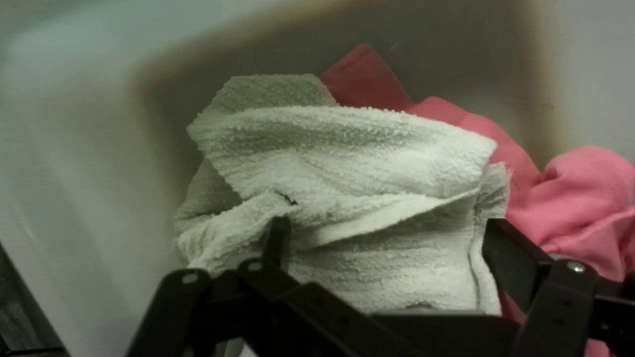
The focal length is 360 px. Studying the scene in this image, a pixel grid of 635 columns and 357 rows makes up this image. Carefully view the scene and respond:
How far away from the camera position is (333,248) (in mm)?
164

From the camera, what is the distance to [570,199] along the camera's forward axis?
0.166 m

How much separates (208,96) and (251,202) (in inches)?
3.05

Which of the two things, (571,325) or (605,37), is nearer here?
(571,325)

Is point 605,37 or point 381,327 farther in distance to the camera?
point 605,37

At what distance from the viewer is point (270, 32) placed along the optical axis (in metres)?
0.197

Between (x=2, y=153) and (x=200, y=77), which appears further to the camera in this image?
(x=200, y=77)

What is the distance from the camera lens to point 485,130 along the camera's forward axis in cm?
18.6

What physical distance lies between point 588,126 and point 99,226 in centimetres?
25.0

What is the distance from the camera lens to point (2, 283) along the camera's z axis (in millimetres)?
1455

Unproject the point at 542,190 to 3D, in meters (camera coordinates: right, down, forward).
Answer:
(0.105, 0.004, 0.171)

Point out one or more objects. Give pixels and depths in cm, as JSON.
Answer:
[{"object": "pink-red garment", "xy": [586, 208], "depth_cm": 16.2}, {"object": "white towel-like cloth", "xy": [342, 153], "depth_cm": 16.7}]

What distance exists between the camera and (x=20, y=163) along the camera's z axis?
142 mm

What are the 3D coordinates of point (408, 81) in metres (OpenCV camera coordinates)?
(0.049, -0.055, 0.199)

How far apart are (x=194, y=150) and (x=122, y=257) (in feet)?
0.233

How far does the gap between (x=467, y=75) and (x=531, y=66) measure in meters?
0.032

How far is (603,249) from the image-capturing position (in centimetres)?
15.6

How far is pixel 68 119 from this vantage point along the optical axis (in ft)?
0.548
